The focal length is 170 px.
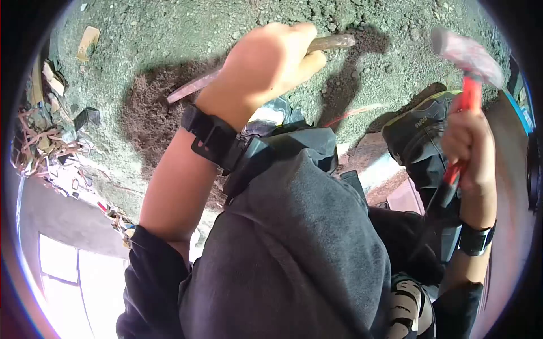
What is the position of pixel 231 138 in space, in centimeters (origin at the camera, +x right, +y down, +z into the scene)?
(-4.1, -3.1, 15.4)

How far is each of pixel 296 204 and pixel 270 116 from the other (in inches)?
7.64

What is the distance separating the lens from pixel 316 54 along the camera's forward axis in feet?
0.449

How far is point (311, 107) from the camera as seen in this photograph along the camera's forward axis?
337mm

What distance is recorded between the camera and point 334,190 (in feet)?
0.443

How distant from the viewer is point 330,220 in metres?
0.109

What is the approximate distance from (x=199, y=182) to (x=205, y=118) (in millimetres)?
59

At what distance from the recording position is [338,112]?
0.349 meters

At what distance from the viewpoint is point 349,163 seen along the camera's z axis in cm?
58.6

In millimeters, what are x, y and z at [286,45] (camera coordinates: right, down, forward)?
(9, -106, 117)

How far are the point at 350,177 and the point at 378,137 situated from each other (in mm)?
275

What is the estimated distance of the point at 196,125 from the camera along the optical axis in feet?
0.431

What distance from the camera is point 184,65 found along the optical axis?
8.38 inches

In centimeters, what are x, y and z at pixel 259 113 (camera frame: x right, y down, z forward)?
(-2.6, -9.3, 26.4)

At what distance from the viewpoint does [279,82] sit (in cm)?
13.8

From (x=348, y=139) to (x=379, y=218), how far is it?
0.798 feet

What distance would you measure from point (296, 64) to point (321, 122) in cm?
25.8
